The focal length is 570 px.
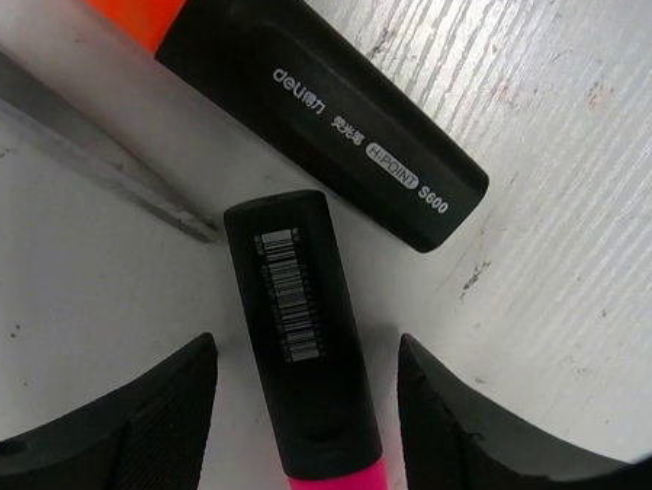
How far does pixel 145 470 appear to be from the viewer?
90mm

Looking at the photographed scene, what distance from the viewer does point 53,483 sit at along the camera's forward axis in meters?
0.06

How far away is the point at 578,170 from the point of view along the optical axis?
0.14m

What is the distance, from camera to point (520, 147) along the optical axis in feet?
0.44

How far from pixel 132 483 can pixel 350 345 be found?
65mm

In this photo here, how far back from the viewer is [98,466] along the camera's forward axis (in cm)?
7.2

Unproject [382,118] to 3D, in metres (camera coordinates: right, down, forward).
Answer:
(0.012, -0.026, 0.118)

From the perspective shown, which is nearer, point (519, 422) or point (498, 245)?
point (519, 422)

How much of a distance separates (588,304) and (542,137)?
0.156ft

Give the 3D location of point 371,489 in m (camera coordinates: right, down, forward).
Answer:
(0.012, 0.066, 0.149)

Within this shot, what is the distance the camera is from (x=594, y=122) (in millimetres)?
133

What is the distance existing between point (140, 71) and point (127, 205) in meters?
0.03

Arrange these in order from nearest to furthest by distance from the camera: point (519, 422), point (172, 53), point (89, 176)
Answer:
point (519, 422) → point (172, 53) → point (89, 176)

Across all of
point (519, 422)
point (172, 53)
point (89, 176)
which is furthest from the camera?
point (89, 176)

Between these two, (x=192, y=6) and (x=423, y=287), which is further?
(x=423, y=287)

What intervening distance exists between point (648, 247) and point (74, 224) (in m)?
0.14

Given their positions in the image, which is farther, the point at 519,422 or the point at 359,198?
the point at 359,198

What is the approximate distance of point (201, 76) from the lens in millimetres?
114

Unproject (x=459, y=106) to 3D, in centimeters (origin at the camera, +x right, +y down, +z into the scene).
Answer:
(3.0, -3.1, 13.1)

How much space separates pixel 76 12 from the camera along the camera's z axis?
0.401ft

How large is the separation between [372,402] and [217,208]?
2.69 inches

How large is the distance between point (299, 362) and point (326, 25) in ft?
0.24

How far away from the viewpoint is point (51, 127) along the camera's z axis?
0.418ft
